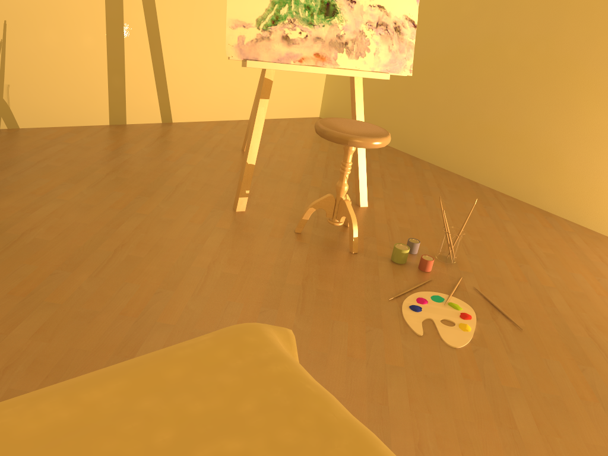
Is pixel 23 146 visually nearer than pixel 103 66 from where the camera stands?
Yes

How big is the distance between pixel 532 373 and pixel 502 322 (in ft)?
1.02

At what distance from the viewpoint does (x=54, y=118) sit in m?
3.47

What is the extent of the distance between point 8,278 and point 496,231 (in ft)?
7.94

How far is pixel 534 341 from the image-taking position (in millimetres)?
2009

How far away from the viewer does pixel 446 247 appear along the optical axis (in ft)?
8.12

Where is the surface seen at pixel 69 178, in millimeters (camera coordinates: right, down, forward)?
(-1227, -260, 2757)

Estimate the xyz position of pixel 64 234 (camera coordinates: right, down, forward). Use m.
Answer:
(-1.01, 0.03, 2.21)

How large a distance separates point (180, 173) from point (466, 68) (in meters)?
2.14

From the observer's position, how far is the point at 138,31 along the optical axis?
11.8 ft

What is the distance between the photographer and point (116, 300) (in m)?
1.85

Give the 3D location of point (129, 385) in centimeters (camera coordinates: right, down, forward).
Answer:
(-30, 27, 91)

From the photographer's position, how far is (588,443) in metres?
1.56

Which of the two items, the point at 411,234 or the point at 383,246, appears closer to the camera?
the point at 383,246

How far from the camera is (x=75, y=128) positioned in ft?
11.6

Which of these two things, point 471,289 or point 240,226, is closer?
point 471,289

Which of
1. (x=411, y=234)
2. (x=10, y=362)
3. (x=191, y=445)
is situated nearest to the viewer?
(x=191, y=445)

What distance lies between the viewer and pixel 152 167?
10.1ft

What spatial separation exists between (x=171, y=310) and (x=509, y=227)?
6.88ft

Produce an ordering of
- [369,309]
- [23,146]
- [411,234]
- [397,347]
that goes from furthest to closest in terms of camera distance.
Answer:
[23,146], [411,234], [369,309], [397,347]

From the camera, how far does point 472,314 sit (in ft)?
6.92

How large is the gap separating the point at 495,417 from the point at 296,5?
6.43ft

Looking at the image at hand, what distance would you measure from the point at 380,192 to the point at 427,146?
1.02 metres
